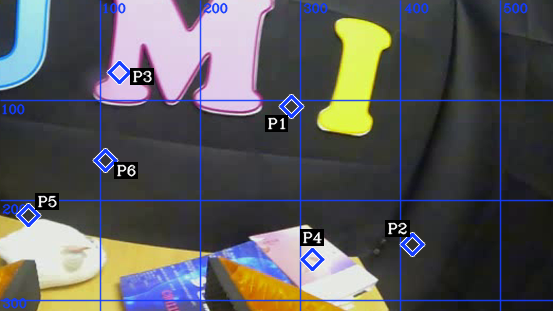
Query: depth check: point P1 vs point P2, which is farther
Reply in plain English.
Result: I think point P2.
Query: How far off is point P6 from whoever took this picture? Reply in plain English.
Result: Close to 0.709 m.
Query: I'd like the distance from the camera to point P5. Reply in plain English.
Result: 0.704 m from the camera.
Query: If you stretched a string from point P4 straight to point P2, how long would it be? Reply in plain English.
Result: Somewhere around 0.523 m.
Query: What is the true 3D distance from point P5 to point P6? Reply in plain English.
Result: Approximately 0.292 m.
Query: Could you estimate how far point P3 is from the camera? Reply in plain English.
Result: Around 0.648 m.
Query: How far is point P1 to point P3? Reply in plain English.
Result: Roughly 0.392 m.
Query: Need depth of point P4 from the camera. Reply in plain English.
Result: The camera is 0.645 m from point P4.
